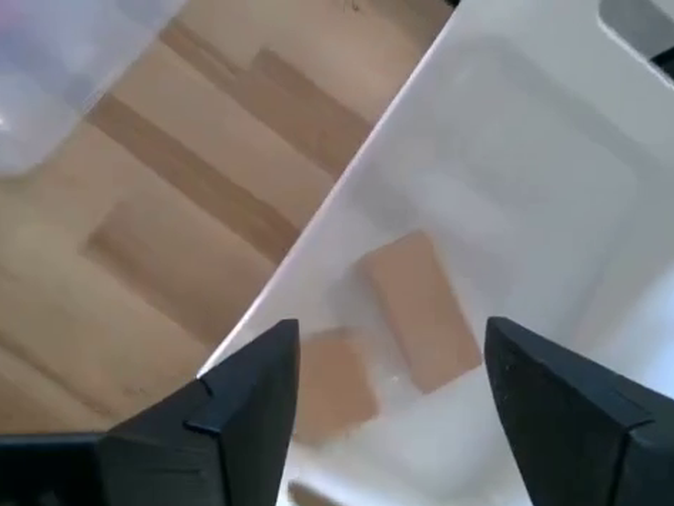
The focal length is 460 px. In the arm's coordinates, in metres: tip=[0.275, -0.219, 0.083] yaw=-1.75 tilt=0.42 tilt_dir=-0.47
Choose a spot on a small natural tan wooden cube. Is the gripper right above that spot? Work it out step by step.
Small natural tan wooden cube: pixel (403, 268)
Going straight down, the gripper lands at: (350, 310)
Offset right in the picture ≈ 0.021 m
Offset up in the picture ≈ 0.018 m
Picture right, in the arm's axes = (cos(yaw), sin(yaw)) = (cos(-1.75), sin(-1.75)) = (-0.178, -0.984)
Picture up, in the arm's axes = (-sin(yaw), cos(yaw)) = (0.984, -0.178)
Move = offset right * picture right + offset up * picture up = 0.021 * (-0.178, -0.984) + 0.018 * (0.984, -0.178) = (0.014, -0.024) m
Target = tip + move = (0.275, -0.219) + (0.014, -0.024) = (0.289, -0.243) m
Distance to move = sqrt(0.014^2 + (-0.024)^2) = 0.028 m
Lined up (within 0.02 m)? 0.028 >= 0.02, so no
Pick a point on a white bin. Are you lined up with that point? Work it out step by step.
White bin: pixel (599, 191)
Going straight down, the gripper lands at: (350, 310)
Offset right in the picture ≈ 0.118 m
Offset up in the picture ≈ 0.055 m
Picture right, in the arm's axes = (cos(yaw), sin(yaw)) = (cos(-1.75), sin(-1.75)) = (-0.178, -0.984)
Picture up, in the arm's axes = (-sin(yaw), cos(yaw)) = (0.984, -0.178)
Move = offset right * picture right + offset up * picture up = 0.118 * (-0.178, -0.984) + 0.055 * (0.984, -0.178) = (0.033, -0.126) m
Target = tip + move = (0.275, -0.219) + (0.033, -0.126) = (0.308, -0.345) m
Distance to move = sqrt(0.033^2 + (-0.126)^2) = 0.130 m
Lined up (within 0.02 m)? 0.130 >= 0.02, so no
